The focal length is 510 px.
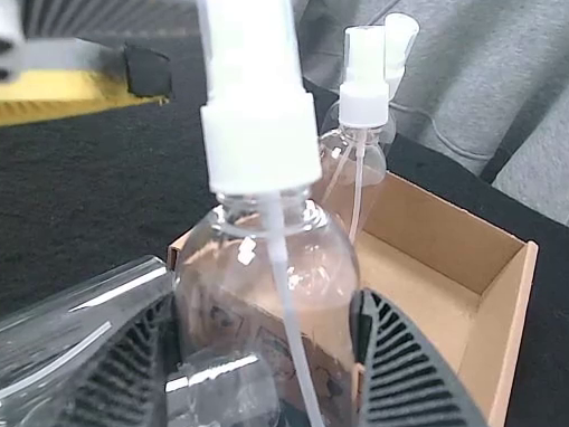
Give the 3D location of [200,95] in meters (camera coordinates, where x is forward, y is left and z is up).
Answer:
(0.431, 0.071, 0.100)

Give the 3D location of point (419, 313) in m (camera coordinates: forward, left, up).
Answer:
(0.310, -0.082, -0.061)

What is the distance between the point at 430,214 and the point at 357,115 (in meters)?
0.105

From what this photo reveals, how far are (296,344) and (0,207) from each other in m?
0.244

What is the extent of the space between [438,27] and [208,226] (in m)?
0.566

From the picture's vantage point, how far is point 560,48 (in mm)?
555

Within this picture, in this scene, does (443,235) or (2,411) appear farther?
(443,235)

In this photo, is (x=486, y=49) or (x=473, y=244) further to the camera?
(x=486, y=49)

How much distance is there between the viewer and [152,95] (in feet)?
0.516

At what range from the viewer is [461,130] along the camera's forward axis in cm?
62.4

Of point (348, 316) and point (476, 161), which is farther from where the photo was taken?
point (476, 161)

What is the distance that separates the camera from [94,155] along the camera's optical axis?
1.122ft

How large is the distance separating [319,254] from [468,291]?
0.250 m

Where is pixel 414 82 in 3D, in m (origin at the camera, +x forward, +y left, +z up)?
(0.635, -0.159, 0.162)

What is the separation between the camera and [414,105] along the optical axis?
646 millimetres

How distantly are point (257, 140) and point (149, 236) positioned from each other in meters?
0.213

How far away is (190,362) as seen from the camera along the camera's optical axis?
0.395 ft

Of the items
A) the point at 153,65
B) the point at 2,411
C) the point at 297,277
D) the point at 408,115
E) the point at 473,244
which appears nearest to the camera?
the point at 297,277

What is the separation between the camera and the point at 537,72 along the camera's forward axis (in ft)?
1.879

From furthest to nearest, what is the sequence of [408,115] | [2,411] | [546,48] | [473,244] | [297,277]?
[408,115] → [546,48] → [473,244] → [2,411] → [297,277]

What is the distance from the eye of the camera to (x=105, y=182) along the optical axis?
0.324m

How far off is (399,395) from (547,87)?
575mm

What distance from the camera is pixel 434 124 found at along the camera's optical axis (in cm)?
64.3
